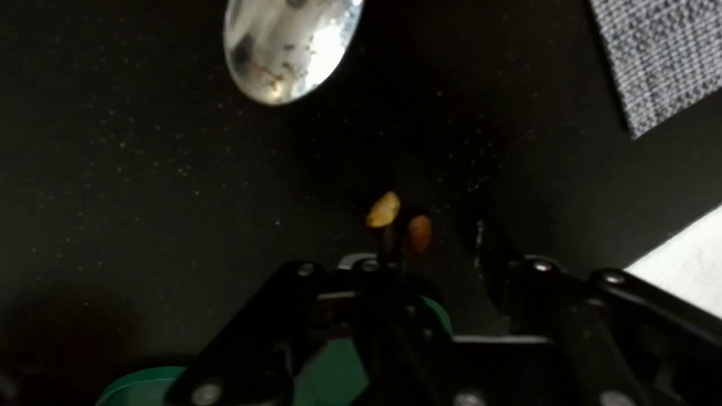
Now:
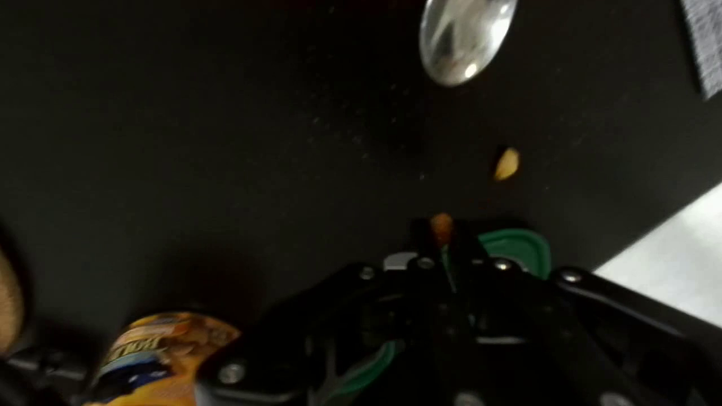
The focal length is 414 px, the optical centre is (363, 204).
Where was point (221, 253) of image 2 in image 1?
[32, 308]
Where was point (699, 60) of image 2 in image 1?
[621, 88]
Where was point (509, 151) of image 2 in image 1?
[388, 195]
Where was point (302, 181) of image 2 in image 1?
[119, 223]
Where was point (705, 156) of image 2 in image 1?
[641, 209]
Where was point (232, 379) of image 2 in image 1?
on the gripper
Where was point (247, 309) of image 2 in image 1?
[83, 375]
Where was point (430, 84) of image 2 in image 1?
[269, 106]
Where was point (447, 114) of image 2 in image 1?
[298, 145]
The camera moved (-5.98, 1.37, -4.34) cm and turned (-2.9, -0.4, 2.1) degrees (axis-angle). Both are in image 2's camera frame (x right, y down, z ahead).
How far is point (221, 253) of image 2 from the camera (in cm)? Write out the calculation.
In image 1: (32, 308)
Lens distortion: small
Without the rotation = (32, 308) rotated by (2.9, 0.4, -2.1) degrees = (44, 297)
Parallax in x = 44 - 221 = -177 px
Pixels from centre = 44 - 363 = -319 px
Depth = (focal length * move right - pixels from centre * move ahead) / parallax = (414 * (-5.98) - (-319) * (-4.34)) / (-177) = (-2475.72 - 1384.46) / (-177) = -3860.18 / (-177) = 21.8 cm
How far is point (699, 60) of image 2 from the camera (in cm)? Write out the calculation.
In image 1: (621, 88)
Lens distortion: small
Without the rotation = (621, 88) rotated by (2.9, 0.4, -2.1) degrees = (624, 55)
Parallax in x = 624 - 699 = -75 px
Pixels from centre = 624 - 363 = 261 px
Depth = (focal length * move right - pixels from centre * move ahead) / parallax = (414 * (-5.98) - 261 * (-4.34)) / (-75) = (-2475.72 - (-1132.74)) / (-75) = -1342.98 / (-75) = 17.9 cm
